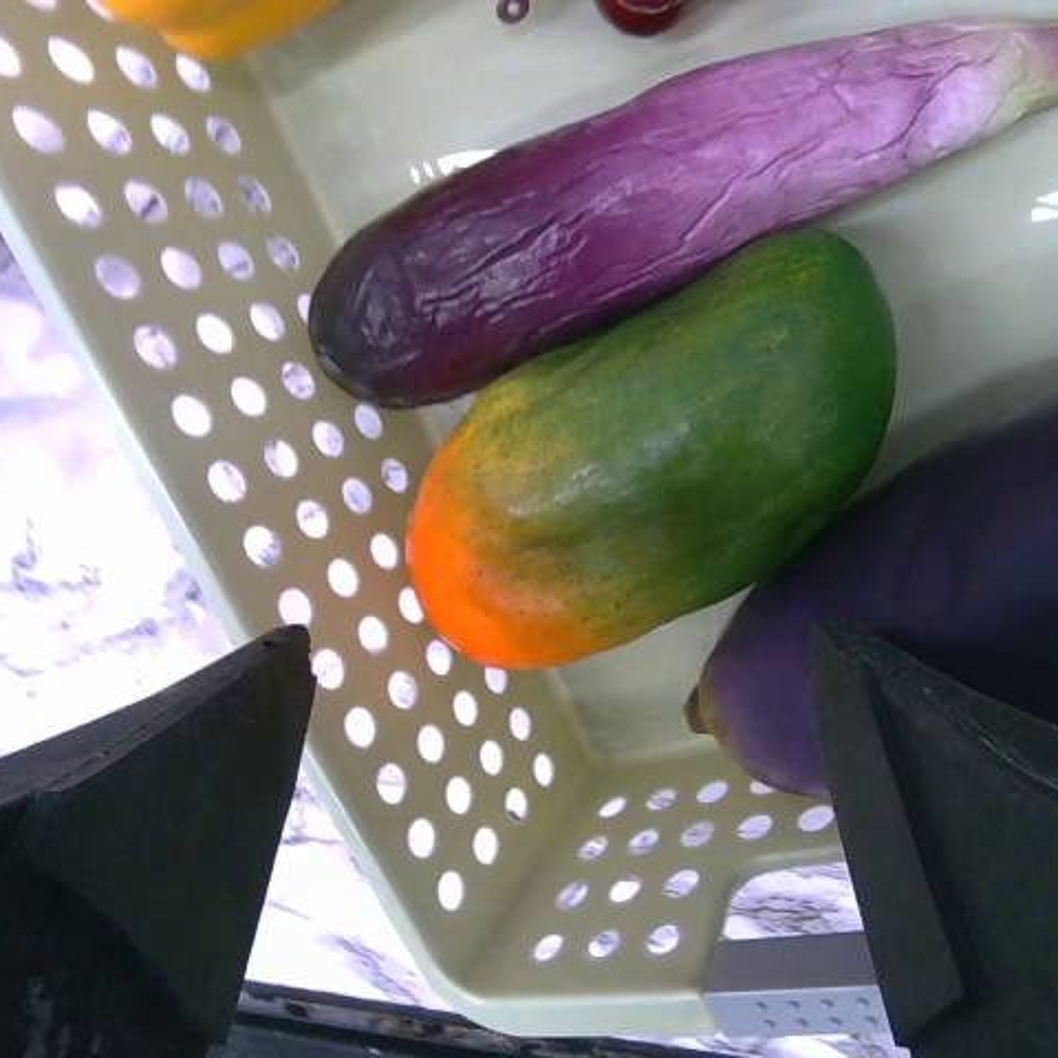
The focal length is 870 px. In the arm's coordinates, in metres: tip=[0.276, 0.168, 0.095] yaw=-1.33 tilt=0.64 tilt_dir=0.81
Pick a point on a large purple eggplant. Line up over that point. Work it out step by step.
Large purple eggplant: pixel (558, 236)
Where the gripper would land: (614, 594)
Gap right in the picture ≈ -0.014 m
Gap up in the picture ≈ 0.067 m
Picture right, in the arm's axes = (cos(yaw), sin(yaw)) = (cos(-1.33), sin(-1.33)) = (0.238, -0.971)
Picture up, in the arm's axes = (-sin(yaw), cos(yaw)) = (0.971, 0.238)
Move = gap right × picture right + gap up × picture up = -0.014 × (0.238, -0.971) + 0.067 × (0.971, 0.238) = (0.062, 0.030) m
New position = tip + move = (0.276, 0.168) + (0.062, 0.030) = (0.338, 0.198) m
Distance to move = √(0.062² + 0.030²) = 0.069 m
Lined up before the move (within 0.02 m)? 0.069 ≥ 0.02, so no
